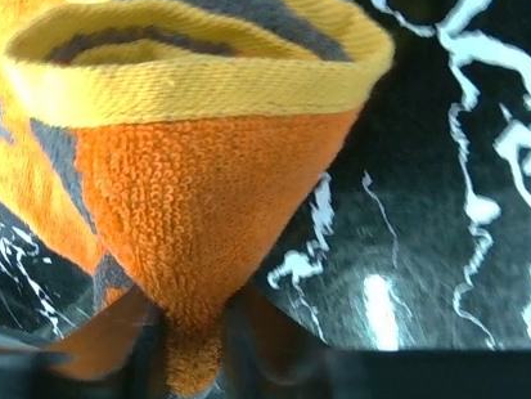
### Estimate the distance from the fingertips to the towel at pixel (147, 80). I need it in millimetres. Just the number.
75

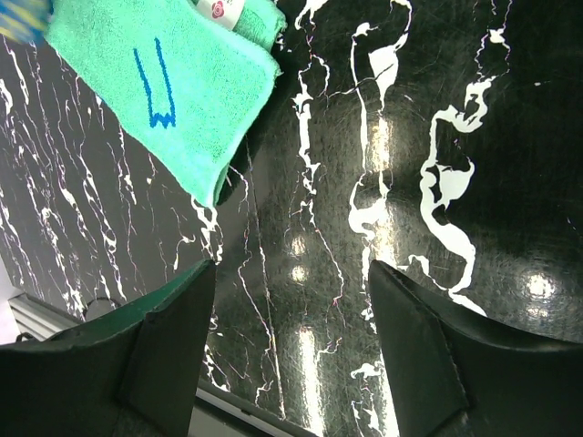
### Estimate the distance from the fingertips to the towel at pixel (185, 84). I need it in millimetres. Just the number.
150

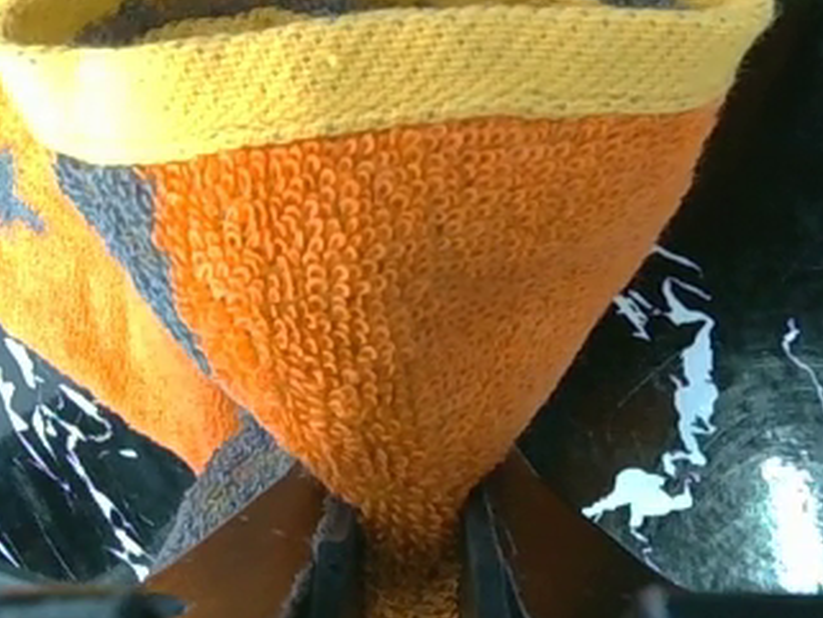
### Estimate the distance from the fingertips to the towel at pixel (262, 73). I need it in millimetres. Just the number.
78

